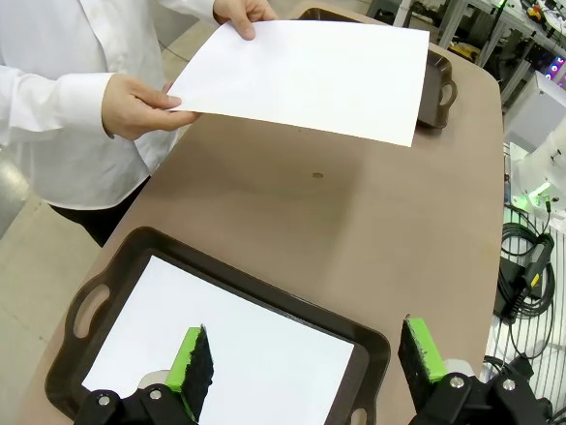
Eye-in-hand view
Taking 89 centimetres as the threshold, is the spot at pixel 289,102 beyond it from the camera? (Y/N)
N
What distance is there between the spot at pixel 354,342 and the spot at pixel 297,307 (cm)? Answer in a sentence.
The distance is about 9.3 centimetres.
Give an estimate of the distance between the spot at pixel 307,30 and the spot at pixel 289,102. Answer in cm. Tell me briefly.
About 13.8 centimetres, straight-line.
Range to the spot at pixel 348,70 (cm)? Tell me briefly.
37.6 centimetres, roughly.
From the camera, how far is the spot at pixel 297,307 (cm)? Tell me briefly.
Somewhere near 44.5 centimetres.
